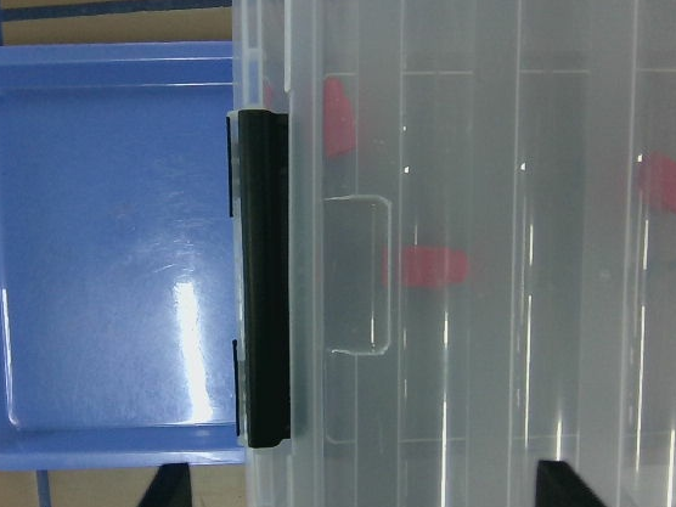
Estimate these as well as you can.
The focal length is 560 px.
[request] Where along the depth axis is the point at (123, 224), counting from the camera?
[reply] approximately 18.1 inches
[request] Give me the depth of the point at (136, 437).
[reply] approximately 18.2 inches
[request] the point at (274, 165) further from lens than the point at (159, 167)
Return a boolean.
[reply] false
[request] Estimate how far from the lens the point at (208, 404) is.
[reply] approximately 18.5 inches
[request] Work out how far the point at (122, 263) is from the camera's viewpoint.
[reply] approximately 18.1 inches
